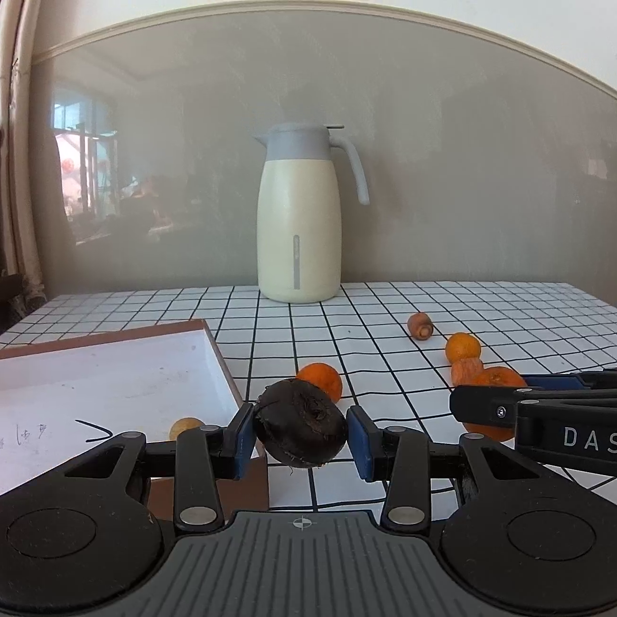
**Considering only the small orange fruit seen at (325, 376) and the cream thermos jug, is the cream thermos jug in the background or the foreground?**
the background

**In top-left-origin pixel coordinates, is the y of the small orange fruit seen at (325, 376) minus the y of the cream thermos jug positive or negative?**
positive

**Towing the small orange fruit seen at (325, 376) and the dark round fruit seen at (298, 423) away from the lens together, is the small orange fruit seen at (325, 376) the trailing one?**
no

